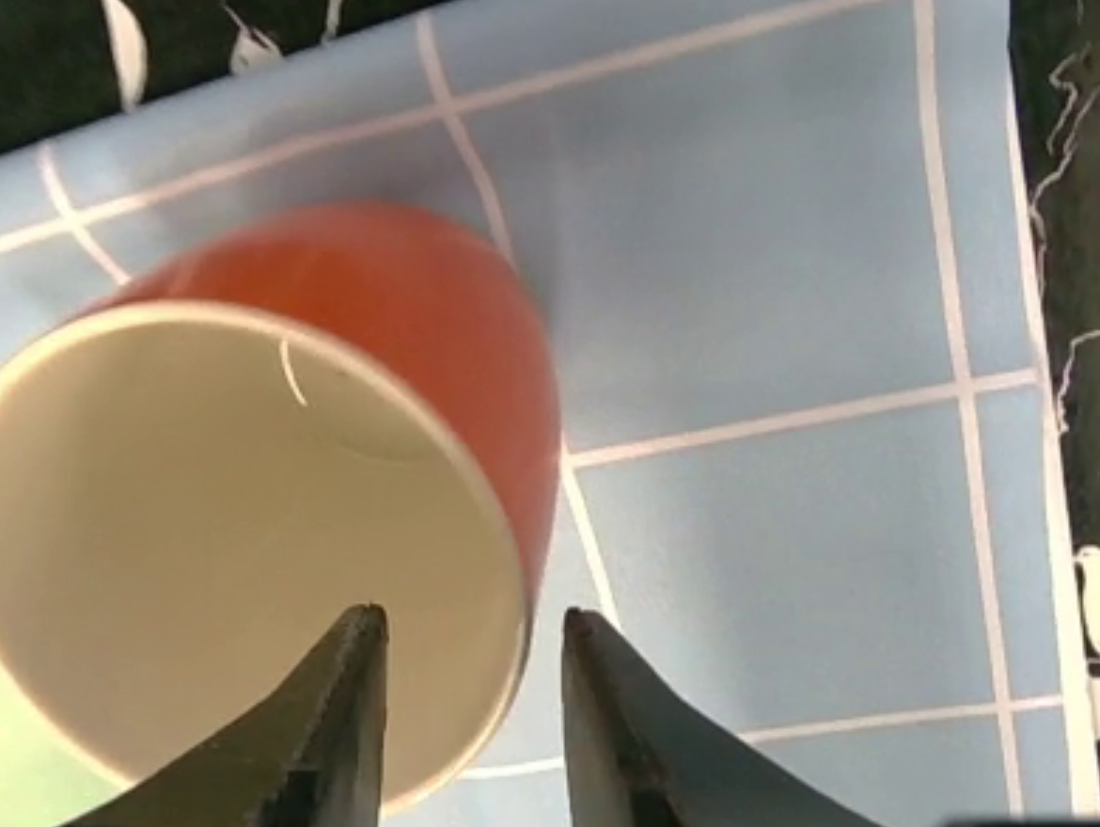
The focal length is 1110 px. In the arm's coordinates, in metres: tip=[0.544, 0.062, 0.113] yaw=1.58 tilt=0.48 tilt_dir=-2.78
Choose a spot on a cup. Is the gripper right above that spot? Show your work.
Cup: pixel (300, 421)
Going straight down, the gripper lands at: (557, 398)
Error right in the image ≈ -0.052 m
Error up in the image ≈ -0.004 m
Image right, in the arm's axes = (cos(yaw), sin(yaw)) = (cos(1.58), sin(1.58)) = (-0.009, 1.000)
Image up, in the arm's axes = (-sin(yaw), cos(yaw)) = (-1.000, -0.009)
Move = error right × image right + error up × image up = -0.052 × (-0.009, 1.000) + (-0.004) × (-1.000, -0.009) = (0.004, -0.052) m
New position = tip + move = (0.544, 0.062) + (0.004, -0.052) = (0.548, 0.010) m
Distance to move = √(0.004² + (-0.052)²) = 0.052 m
Lined up (within 0.02 m)? 0.052 ≥ 0.02, so no
